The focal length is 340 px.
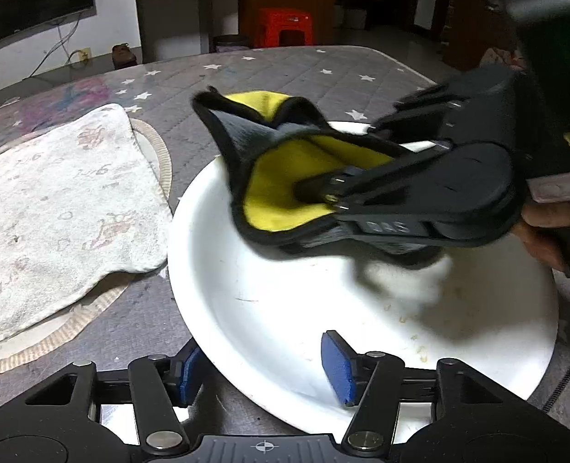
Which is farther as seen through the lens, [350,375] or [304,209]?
[304,209]

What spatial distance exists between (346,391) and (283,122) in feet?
0.549

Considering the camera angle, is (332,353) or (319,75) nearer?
(332,353)

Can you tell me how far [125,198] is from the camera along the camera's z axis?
0.795 ft

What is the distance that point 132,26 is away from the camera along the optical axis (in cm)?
172.4

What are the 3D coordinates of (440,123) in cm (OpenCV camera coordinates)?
(8.3, -5.9, 16.4)

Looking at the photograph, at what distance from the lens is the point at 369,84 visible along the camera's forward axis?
0.439m

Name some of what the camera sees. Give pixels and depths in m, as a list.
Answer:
- pale patterned towel (28, 232): 0.212 m
- grey star-print cover (289, 73): 0.445 m
- wide white bowl (266, 315): 0.171 m

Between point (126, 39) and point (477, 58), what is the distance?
320.3 centimetres

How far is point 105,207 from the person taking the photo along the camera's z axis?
235 mm

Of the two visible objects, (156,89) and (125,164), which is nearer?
(125,164)

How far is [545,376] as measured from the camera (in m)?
0.156

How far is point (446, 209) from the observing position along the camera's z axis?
0.106m

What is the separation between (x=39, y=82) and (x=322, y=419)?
7.503 ft

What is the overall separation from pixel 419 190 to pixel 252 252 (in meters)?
0.109

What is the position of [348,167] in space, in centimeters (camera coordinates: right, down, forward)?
(3.3, -3.4, 17.6)

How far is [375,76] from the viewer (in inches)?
18.54

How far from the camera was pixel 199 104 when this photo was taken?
18.5 cm
